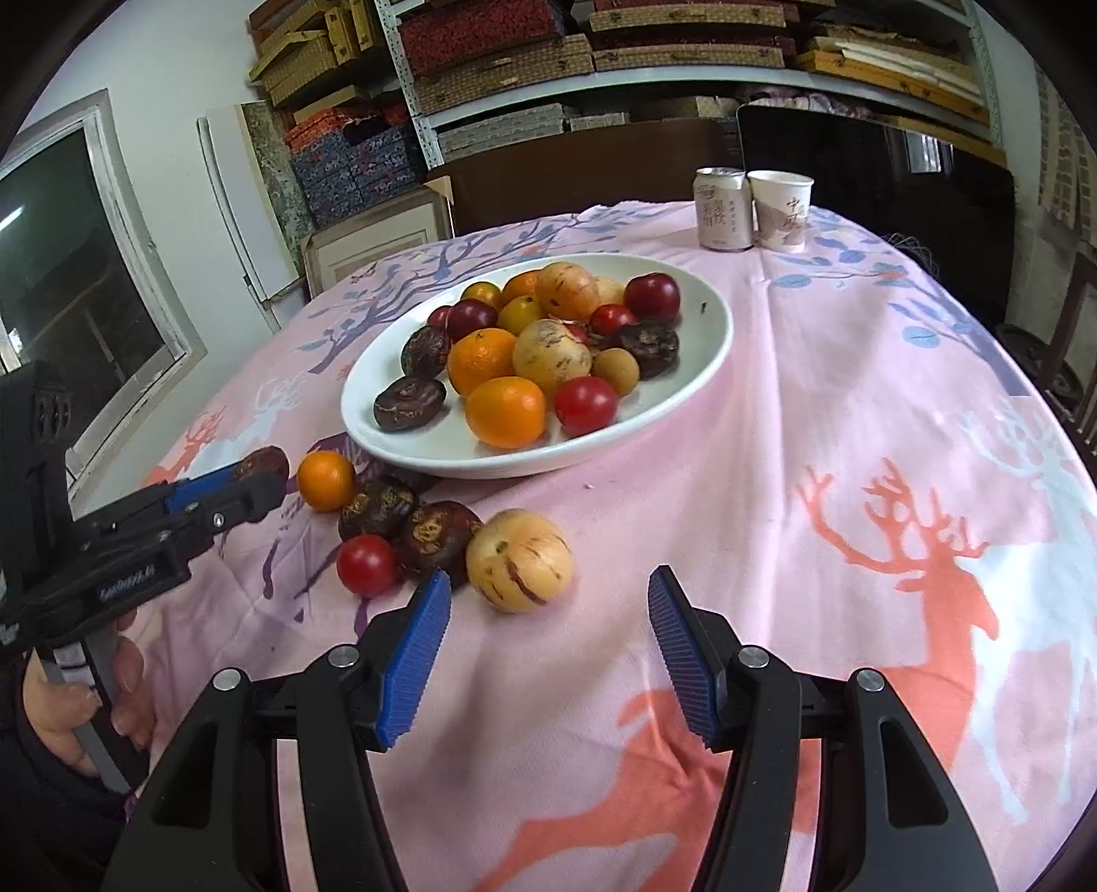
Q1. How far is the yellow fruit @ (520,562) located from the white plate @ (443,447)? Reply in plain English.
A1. distance from the yellow fruit @ (520,562) to the white plate @ (443,447) is roughly 110 millimetres

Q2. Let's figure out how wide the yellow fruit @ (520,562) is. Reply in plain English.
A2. The real width of the yellow fruit @ (520,562) is roughly 37 millimetres.

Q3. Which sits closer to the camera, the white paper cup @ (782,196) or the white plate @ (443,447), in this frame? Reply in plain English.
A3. Depth-wise, of the white paper cup @ (782,196) and the white plate @ (443,447), the nearer is the white plate.

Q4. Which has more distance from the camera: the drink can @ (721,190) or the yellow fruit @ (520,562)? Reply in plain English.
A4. Seen from the camera, of the yellow fruit @ (520,562) and the drink can @ (721,190) the further one is the drink can.

